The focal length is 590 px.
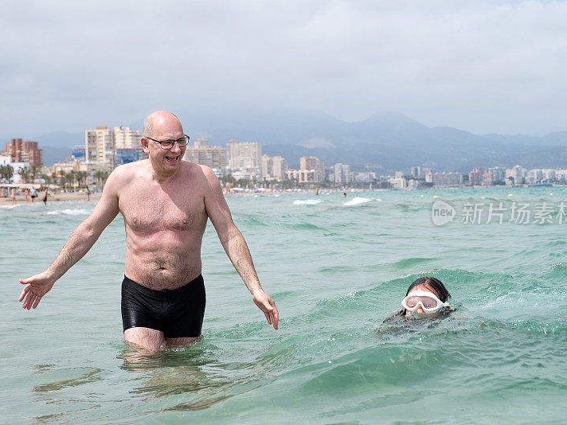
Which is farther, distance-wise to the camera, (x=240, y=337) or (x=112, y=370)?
(x=240, y=337)

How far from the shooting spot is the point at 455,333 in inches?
177

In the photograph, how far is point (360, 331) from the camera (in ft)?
16.7

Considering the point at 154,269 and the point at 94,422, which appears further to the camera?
the point at 154,269

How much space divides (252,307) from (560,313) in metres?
3.35

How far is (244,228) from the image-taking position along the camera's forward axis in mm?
20969

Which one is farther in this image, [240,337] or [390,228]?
[390,228]

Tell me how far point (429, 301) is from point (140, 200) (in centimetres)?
250

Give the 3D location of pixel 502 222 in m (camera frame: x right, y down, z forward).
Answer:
(7.49, 0.34, 19.95)

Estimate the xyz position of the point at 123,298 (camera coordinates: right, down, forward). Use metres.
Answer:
(-1.20, 0.65, 4.44)

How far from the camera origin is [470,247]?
12.2 meters

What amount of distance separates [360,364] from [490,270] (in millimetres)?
5988

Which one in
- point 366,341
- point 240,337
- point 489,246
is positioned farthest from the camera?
point 489,246

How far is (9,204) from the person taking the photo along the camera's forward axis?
6078 cm

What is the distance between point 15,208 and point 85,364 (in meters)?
49.3

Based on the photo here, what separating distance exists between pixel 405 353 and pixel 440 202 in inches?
1634

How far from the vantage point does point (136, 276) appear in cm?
435

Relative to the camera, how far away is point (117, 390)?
3.74 m

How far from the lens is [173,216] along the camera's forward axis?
4.18 metres

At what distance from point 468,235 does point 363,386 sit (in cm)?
1269

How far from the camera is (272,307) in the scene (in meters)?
3.70

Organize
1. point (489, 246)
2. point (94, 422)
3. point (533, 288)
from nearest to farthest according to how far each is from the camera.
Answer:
point (94, 422)
point (533, 288)
point (489, 246)

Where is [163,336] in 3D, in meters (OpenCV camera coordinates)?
(-0.92, 0.95, 4.49)
